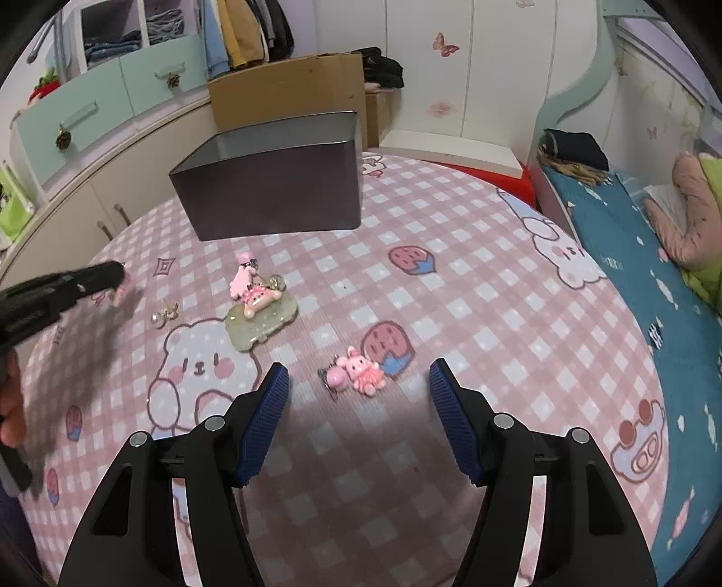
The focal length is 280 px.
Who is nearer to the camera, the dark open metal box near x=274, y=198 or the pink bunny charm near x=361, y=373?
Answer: That would be the pink bunny charm.
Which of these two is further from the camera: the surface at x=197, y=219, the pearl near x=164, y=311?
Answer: The surface at x=197, y=219, I'd say.
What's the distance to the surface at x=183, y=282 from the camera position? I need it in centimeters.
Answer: Roughly 18.2 cm.
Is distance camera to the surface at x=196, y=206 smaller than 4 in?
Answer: no
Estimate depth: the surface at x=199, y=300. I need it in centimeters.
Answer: I'd estimate 16.9 cm.
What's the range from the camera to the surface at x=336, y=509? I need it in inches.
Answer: I'd say 3.6 in.
